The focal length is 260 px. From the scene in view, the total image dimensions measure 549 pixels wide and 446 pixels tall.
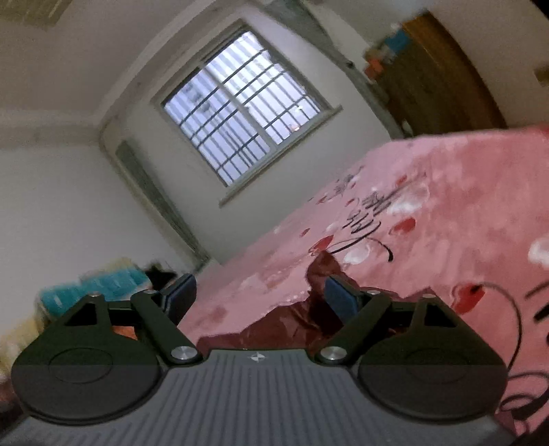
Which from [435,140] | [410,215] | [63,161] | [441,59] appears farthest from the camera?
[63,161]

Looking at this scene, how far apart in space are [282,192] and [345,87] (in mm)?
1154

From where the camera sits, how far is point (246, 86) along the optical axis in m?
2.320

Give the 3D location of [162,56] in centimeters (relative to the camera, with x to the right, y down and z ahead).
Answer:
(-110.9, -171.1, 198.8)

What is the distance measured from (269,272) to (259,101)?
6.938ft

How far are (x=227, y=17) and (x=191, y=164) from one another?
1633mm

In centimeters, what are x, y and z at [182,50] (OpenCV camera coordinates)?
(-94.0, -183.1, 208.3)

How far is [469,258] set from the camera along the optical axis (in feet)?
0.760

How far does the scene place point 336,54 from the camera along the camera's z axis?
1843 mm

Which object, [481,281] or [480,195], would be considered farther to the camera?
[480,195]

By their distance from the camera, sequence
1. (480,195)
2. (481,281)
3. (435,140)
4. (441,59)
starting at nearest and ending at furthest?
(481,281) < (480,195) < (435,140) < (441,59)

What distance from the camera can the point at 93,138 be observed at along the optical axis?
2.333 metres

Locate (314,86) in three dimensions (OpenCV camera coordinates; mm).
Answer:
(381, -1275, 2070)

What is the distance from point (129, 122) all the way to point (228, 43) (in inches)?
54.78

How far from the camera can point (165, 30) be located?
178.1 cm

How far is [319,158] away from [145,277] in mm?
1753

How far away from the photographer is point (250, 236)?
2554 mm

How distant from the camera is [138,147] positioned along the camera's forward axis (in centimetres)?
248.0

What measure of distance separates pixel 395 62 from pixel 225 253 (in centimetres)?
230.6

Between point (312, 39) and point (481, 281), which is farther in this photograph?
point (312, 39)

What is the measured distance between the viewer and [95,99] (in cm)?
196.1

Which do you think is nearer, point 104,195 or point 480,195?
point 480,195

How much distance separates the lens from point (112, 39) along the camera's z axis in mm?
1441
